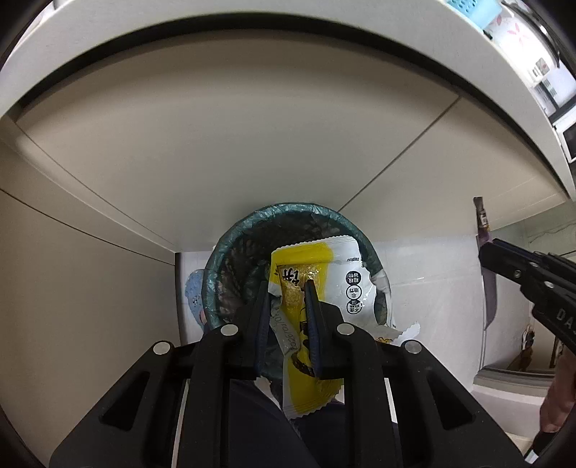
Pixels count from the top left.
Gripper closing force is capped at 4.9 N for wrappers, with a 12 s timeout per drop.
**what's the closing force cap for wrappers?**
4.9 N

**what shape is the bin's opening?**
The bin's opening is round.

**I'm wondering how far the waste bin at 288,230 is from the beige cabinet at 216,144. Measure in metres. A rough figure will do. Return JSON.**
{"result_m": 0.25}

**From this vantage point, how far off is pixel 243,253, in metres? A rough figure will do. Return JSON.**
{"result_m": 0.38}

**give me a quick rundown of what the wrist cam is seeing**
The gripper is holding a crumpled yellow and white wrapper over a round, dark-lined bin on the floor. Beige panels stand behind and to the left, with the edge of a pale countertop curving across the top. Part of another black gripper shows at the right edge, with a dark strip near it.

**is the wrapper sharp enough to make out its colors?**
Yes, fairly sharp

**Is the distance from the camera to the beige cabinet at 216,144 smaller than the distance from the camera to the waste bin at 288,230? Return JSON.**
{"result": true}

